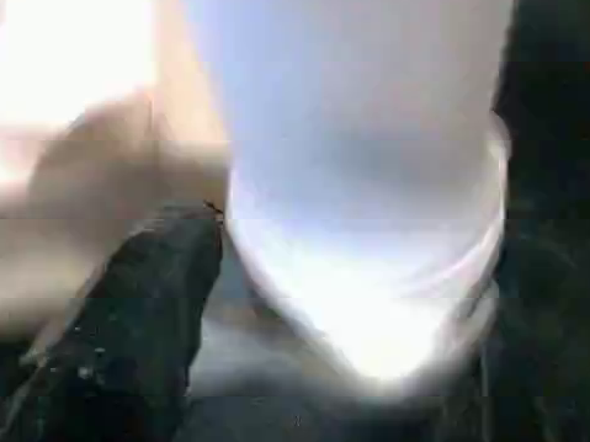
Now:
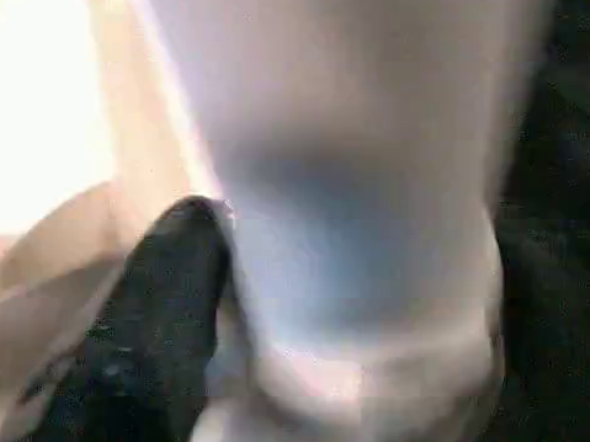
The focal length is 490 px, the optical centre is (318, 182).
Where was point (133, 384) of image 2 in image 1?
on the gripper
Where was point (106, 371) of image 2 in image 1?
on the gripper
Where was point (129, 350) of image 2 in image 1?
on the gripper
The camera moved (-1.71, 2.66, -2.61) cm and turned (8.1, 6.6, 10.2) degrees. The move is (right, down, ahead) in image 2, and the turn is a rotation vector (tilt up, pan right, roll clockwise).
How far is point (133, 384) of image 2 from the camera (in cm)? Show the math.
Match in image 1: it moves with the camera, so can't triangulate
Depth ≈ 6.2 cm
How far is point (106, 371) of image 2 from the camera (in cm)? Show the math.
Match in image 1: it moves with the camera, so can't triangulate
Depth ≈ 5.9 cm
